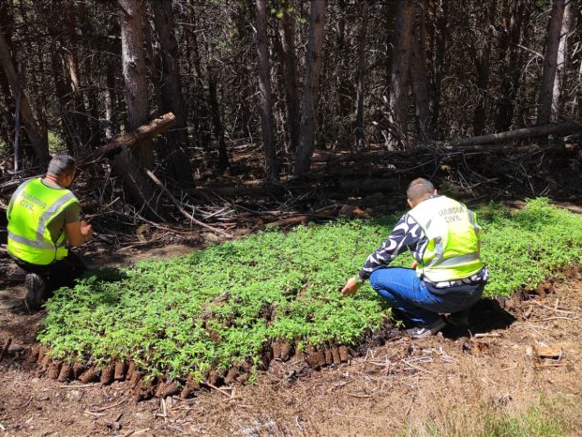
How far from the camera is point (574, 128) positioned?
34.8 ft

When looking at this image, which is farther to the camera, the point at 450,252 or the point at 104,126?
the point at 104,126

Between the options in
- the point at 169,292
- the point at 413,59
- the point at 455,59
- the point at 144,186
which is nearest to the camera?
the point at 169,292

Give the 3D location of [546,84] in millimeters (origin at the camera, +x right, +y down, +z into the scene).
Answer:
(5032, -2626, 10585)

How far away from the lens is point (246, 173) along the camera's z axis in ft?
45.9

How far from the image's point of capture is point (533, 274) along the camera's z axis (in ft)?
19.0

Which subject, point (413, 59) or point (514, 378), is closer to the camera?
point (514, 378)

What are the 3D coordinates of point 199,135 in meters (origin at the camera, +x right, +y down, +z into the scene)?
(-2.47, -2.25, 15.05)

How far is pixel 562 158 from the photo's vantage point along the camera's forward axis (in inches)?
411

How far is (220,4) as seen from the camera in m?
13.5

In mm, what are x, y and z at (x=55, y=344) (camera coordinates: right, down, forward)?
(-1928, 1037, 4636)

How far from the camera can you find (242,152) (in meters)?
16.1

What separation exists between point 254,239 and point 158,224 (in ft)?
6.85

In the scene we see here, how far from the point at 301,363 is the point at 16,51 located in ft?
34.0

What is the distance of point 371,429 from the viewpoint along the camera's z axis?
145 inches

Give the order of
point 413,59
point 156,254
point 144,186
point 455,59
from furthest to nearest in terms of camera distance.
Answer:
point 455,59 > point 413,59 > point 144,186 > point 156,254

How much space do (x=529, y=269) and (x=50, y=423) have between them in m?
4.76

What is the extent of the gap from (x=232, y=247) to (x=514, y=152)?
601cm

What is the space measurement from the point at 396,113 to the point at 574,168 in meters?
3.52

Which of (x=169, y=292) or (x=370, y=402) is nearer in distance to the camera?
(x=370, y=402)

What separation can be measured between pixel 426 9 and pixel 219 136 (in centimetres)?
645

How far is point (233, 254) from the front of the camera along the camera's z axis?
6.52m

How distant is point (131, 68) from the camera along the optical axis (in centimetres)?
849
